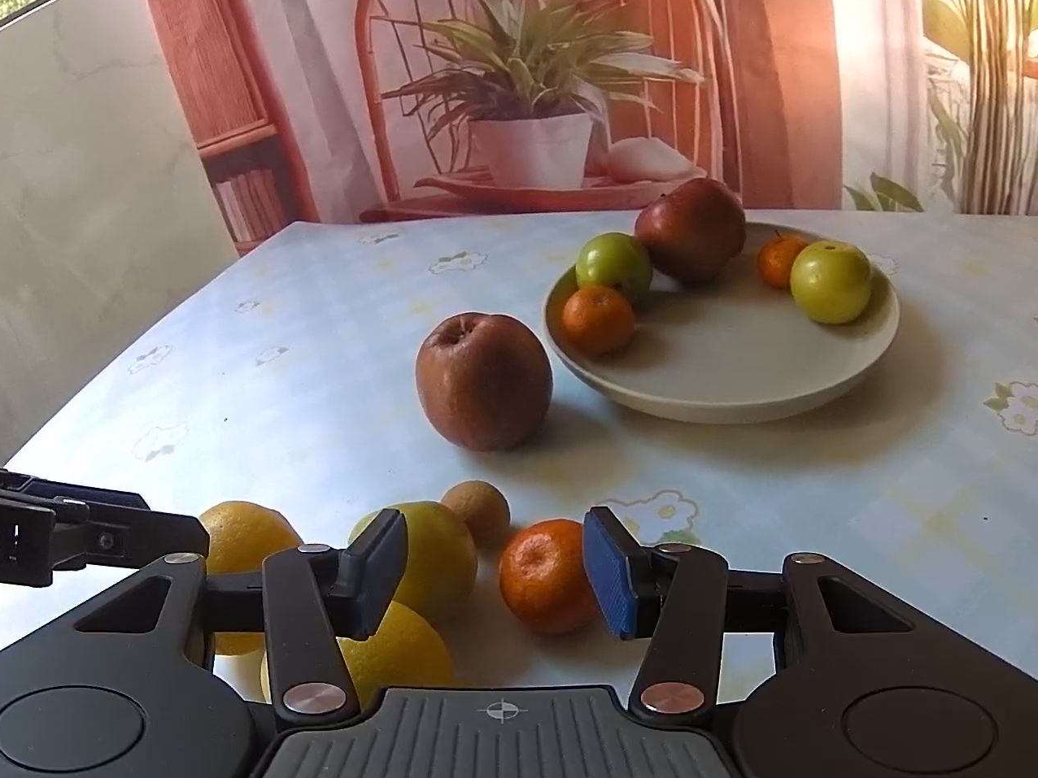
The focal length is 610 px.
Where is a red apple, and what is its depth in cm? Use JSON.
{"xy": [484, 380], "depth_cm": 26.0}
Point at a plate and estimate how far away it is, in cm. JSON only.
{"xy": [728, 350], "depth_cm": 30.5}
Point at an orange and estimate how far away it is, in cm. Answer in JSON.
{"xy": [547, 593], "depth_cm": 18.8}
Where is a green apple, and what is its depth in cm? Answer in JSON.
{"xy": [832, 274], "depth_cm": 28.1}
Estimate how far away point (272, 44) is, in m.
0.638
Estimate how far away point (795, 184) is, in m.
0.548
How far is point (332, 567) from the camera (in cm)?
9.9
